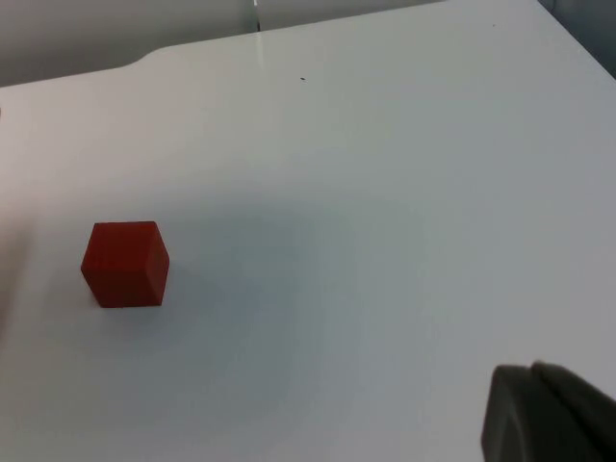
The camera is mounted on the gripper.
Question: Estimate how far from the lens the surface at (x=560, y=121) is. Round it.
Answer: Approximately 24 inches.

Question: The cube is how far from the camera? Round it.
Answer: Close to 18 inches.

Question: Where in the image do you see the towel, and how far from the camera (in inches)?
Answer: I don't see the towel anywhere in the frame.

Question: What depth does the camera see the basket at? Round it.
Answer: The camera can't see the basket from here.

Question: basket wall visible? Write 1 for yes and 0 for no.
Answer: 0

